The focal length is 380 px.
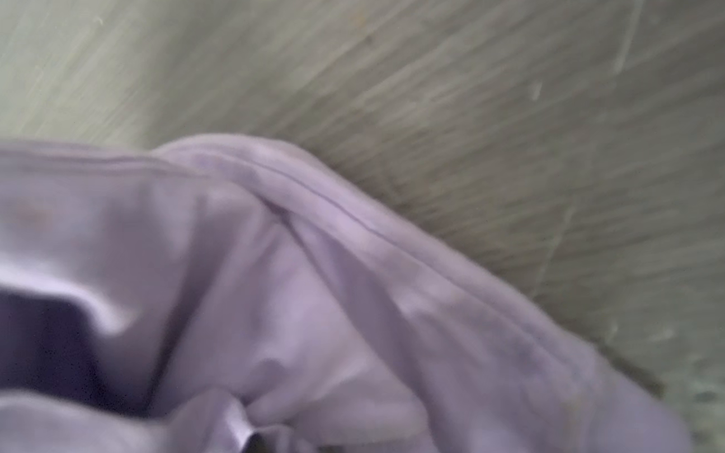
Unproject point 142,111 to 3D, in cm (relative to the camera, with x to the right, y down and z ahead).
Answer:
(-8.4, -4.1, 13.2)

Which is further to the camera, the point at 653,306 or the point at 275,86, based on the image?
the point at 275,86

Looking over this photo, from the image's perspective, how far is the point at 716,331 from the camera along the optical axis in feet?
0.268

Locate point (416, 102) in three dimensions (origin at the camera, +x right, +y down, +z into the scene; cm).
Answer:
(1.2, -2.8, 9.6)

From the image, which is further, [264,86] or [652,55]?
[264,86]

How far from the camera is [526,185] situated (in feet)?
0.294

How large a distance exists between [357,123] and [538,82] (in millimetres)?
41

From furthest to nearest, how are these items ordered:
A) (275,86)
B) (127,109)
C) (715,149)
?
(127,109), (275,86), (715,149)

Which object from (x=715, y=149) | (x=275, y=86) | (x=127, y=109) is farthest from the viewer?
(x=127, y=109)

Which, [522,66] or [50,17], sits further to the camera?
[50,17]

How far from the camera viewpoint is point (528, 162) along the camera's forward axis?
0.089 meters

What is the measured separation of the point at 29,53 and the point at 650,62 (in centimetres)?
22.7

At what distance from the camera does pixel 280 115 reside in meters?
0.110

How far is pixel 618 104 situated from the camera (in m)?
0.082

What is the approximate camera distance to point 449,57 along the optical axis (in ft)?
0.301

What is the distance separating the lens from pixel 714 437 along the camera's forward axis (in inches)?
3.30

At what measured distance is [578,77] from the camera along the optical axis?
84 mm

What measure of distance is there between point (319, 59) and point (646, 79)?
0.069 m

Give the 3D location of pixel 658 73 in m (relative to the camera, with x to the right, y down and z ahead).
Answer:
(0.052, -0.025, 0.080)

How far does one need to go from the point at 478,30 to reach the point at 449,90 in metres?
0.012

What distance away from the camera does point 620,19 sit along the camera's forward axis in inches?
3.17

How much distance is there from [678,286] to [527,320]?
0.026m

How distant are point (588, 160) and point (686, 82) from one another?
17 millimetres
